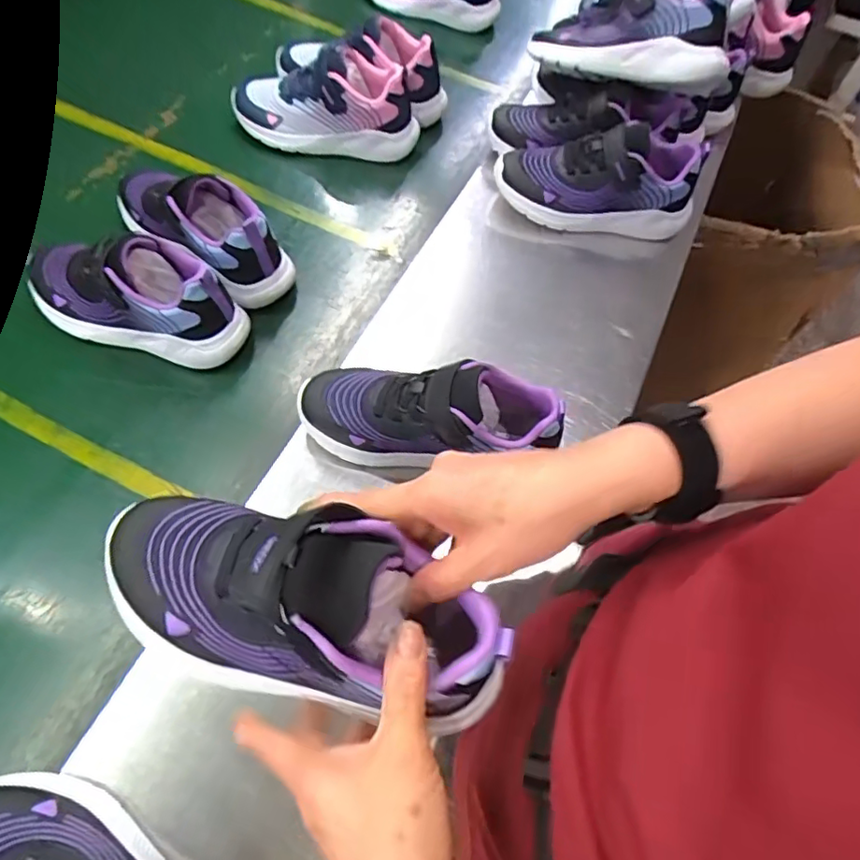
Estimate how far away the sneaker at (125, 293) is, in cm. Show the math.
Opposite edges: (30, 264), (251, 324)
True span across the view ≈ 21.6 cm
Span in pixels = sqrt((251 - 30)^2 + (324 - 264)^2) = 229 px
Focal length ≈ 580 px
Distance from the camera = focal length * true span / span in pixels = 580 * 21.6 / 229 = 54.7 cm
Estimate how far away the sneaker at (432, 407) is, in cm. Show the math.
Opposite edges: (303, 424), (564, 405)
True span across the view ≈ 21.8 cm
Span in pixels = sqrt((564 - 303)^2 + (424 - 405)^2) = 262 px
Distance from the camera = focal length * true span / span in pixels = 580 * 21.8 / 262 = 48.3 cm
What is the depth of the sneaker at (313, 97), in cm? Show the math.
Opposite edges: (230, 102), (419, 123)
True span across the view ≈ 23.0 cm
Span in pixels = sqrt((419 - 230)^2 + (123 - 102)^2) = 190 px
Distance from the camera = focal length * true span / span in pixels = 580 * 23.0 / 190 = 70.2 cm
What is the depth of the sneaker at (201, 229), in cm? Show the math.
Opposite edges: (124, 176), (290, 290)
True span across the view ≈ 20.6 cm
Span in pixels = sqrt((290 - 124)^2 + (290 - 176)^2) = 201 px
Distance from the camera = focal length * true span / span in pixels = 580 * 20.6 / 201 = 59.4 cm
